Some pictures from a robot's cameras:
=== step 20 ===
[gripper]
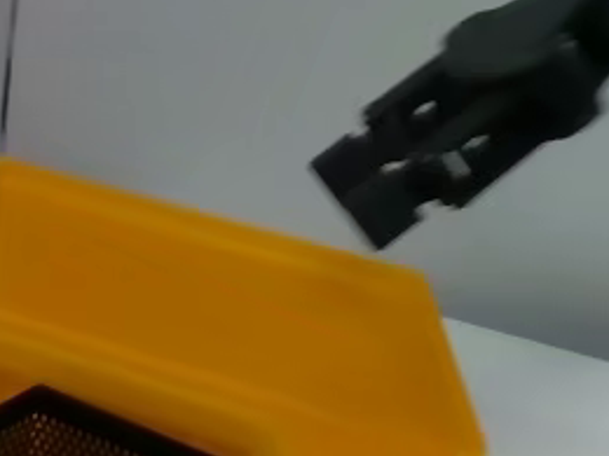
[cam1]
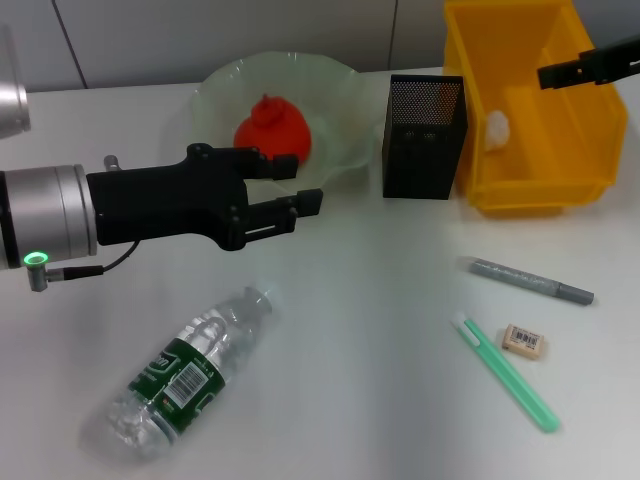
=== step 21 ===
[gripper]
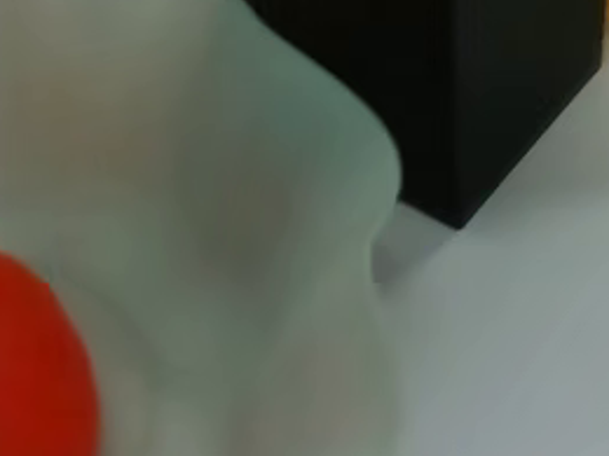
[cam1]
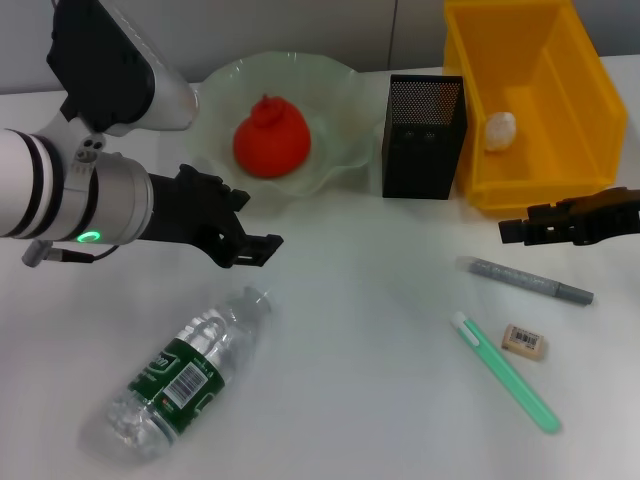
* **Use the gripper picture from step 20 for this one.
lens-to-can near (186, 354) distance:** 0.553 metres.
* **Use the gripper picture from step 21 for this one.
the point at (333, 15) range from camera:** 0.331 metres.
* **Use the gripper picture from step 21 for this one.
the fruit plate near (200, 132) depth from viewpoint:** 0.350 metres.
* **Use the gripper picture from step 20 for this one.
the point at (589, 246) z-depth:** 0.810 metres.
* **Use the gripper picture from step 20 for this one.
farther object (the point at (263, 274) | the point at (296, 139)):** The point at (296, 139).
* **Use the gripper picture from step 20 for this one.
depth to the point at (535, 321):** 0.832 metres.
